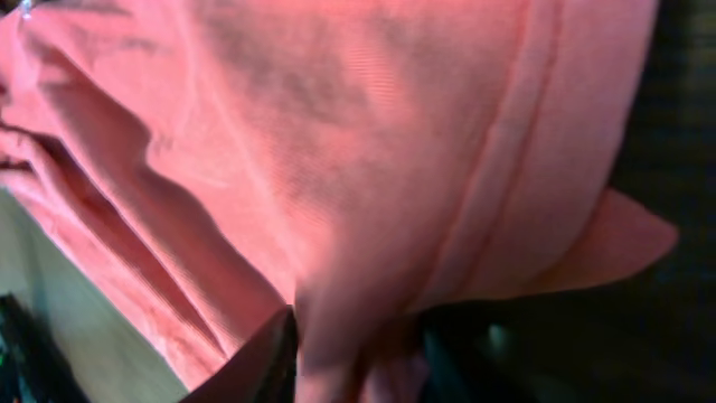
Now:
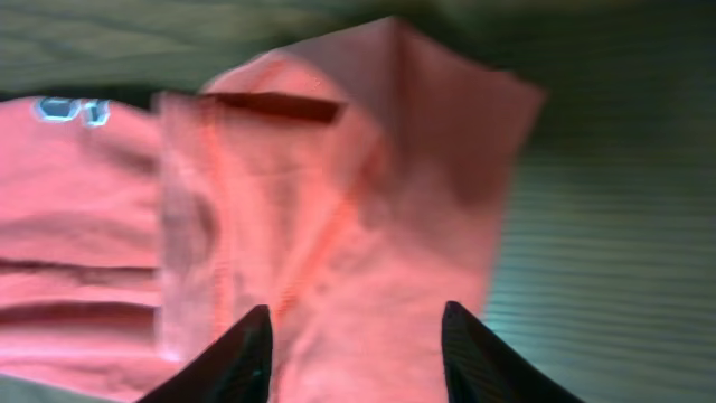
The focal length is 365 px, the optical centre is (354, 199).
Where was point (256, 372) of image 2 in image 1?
on the gripper
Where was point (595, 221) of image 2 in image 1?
out of view
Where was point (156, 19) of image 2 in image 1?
out of view
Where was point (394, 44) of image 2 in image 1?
out of view
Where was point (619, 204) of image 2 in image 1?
out of view
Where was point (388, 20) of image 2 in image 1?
out of view
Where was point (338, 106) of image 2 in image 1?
out of view
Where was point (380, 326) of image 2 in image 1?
[277, 135]
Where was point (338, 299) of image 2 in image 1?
[234, 97]
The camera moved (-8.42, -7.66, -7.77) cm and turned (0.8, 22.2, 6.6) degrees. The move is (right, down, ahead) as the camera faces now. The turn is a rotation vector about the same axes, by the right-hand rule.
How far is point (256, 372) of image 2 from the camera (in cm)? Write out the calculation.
Match in image 1: it moves with the camera, so can't triangulate
Depth by eye ≈ 8.1 cm
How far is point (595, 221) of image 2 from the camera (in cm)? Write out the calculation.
Match in image 1: out of view, so can't triangulate
Depth by eye ≈ 14.8 cm
